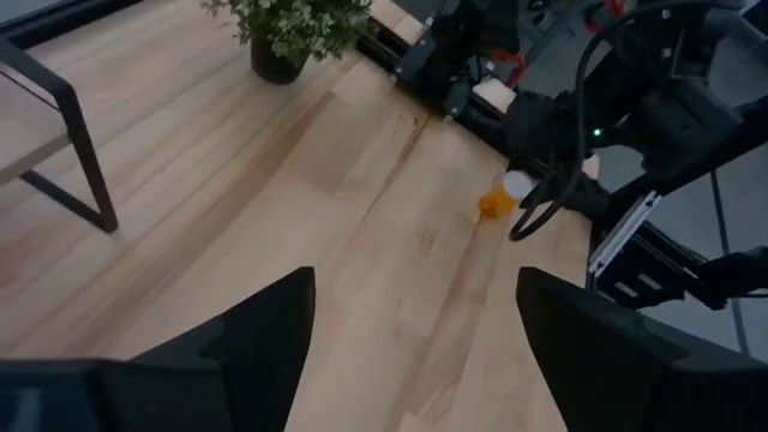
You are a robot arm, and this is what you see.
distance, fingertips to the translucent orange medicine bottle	17.3 inches
